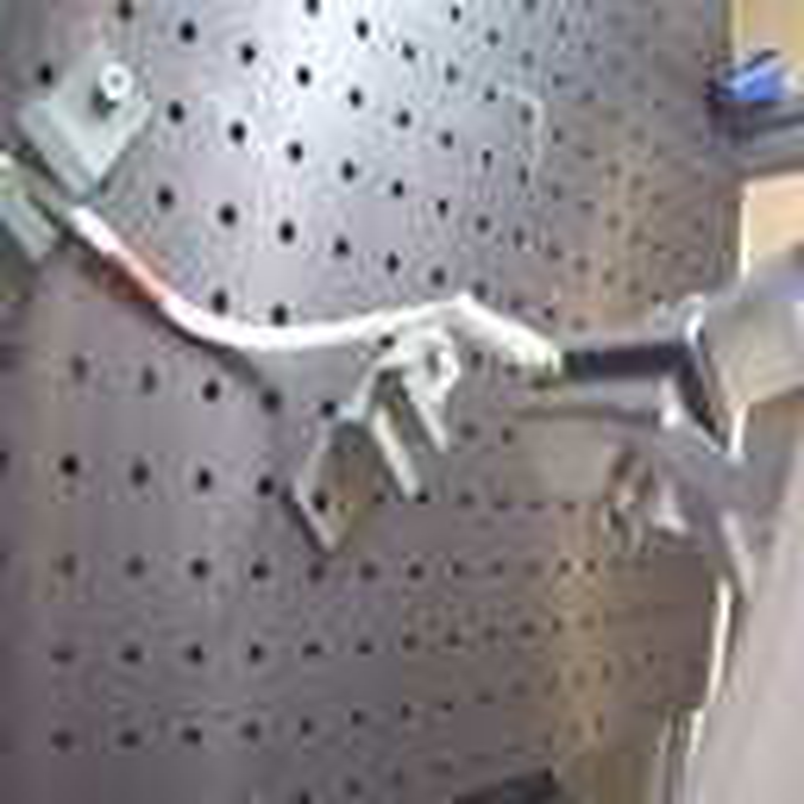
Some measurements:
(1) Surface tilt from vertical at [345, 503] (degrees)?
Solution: 88
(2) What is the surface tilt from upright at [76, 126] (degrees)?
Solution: 89
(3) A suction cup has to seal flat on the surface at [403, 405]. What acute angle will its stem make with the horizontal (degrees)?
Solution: 2
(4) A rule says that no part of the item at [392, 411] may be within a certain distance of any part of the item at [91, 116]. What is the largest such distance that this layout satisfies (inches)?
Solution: 4.1
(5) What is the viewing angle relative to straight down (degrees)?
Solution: 35
